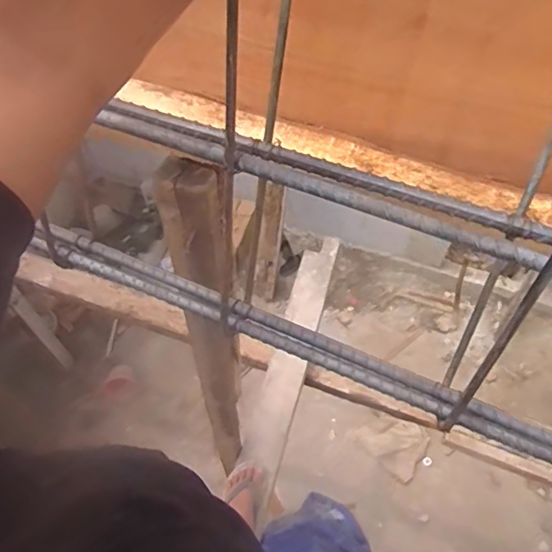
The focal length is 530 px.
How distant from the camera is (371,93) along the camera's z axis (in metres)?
0.434

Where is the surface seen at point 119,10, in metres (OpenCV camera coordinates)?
(-0.052, -0.089, 0.177)

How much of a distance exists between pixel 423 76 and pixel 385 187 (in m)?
0.139

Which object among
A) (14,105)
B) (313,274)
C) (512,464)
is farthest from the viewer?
(313,274)

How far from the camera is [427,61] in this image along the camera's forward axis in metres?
0.396

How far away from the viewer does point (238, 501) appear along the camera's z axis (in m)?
1.396

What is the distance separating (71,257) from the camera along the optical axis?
1.390ft

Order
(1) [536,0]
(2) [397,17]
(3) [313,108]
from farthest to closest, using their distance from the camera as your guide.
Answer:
(3) [313,108] > (2) [397,17] > (1) [536,0]

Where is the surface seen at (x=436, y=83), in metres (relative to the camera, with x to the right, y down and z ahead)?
(0.123, -0.147, 0.408)

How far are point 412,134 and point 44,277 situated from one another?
1663 millimetres

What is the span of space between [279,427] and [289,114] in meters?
1.223

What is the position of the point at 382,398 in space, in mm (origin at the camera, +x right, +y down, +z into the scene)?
(322, 372, 1616)

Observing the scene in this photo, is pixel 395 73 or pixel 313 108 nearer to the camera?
pixel 395 73

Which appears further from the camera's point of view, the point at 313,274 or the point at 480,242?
the point at 313,274

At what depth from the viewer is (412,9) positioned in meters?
0.369

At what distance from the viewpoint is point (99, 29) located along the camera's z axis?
178 millimetres

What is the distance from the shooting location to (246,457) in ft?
5.017

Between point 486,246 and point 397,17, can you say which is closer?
point 486,246

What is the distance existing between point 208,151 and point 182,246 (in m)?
0.313

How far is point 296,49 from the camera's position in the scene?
0.419 meters

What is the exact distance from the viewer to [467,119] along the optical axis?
42.0 centimetres

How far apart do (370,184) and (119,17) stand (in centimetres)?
18.4

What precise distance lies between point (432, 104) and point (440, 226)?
0.586ft
